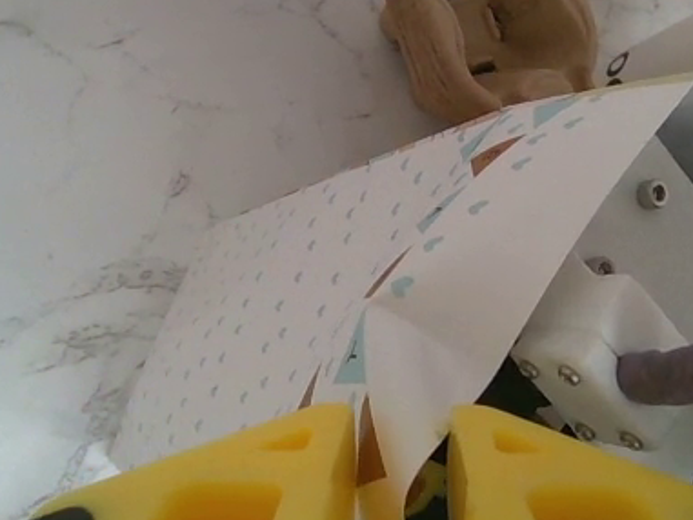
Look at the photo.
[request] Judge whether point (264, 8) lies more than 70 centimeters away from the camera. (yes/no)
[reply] No.
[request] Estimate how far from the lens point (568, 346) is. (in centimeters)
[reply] I'd say 9.5 centimeters.
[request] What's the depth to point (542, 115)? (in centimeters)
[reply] Roughly 13.1 centimeters from the viewpoint.
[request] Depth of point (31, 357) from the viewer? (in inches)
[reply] Estimated at 12.1 inches.
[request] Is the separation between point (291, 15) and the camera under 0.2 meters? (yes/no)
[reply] No.
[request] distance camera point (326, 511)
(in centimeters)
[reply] 6.9 centimeters from the camera.
